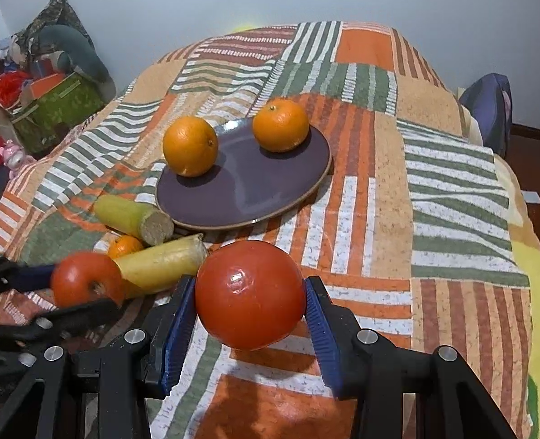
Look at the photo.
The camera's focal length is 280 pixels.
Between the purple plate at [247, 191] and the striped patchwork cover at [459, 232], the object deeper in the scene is the purple plate.
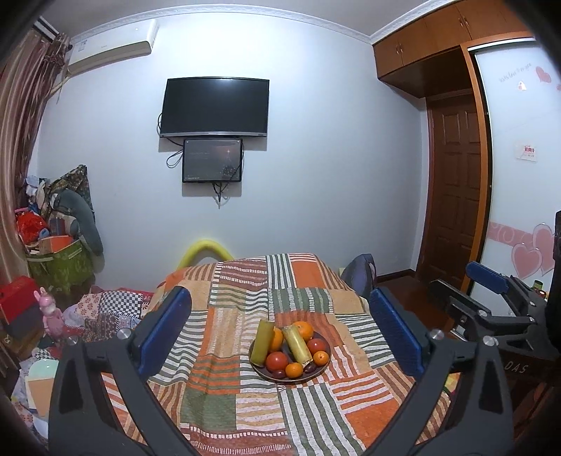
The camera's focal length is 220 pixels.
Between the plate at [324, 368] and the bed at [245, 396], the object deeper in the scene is the plate.
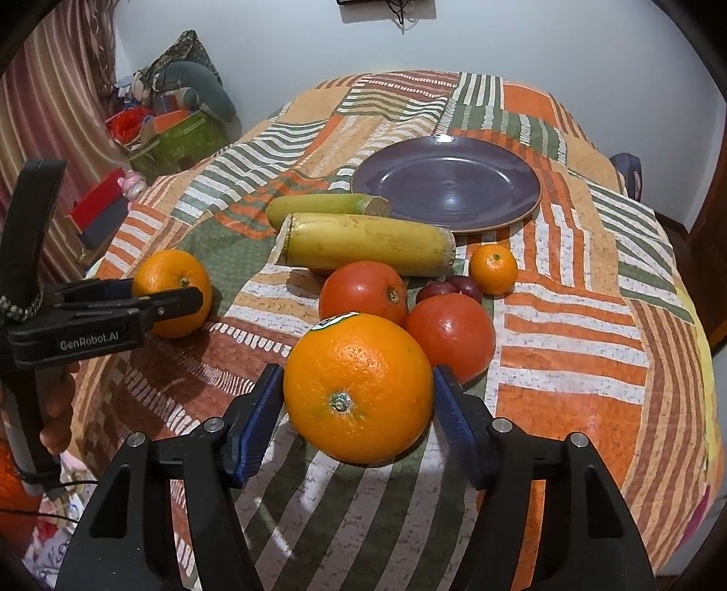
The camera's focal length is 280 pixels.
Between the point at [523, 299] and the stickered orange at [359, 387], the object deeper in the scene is the point at [523, 299].
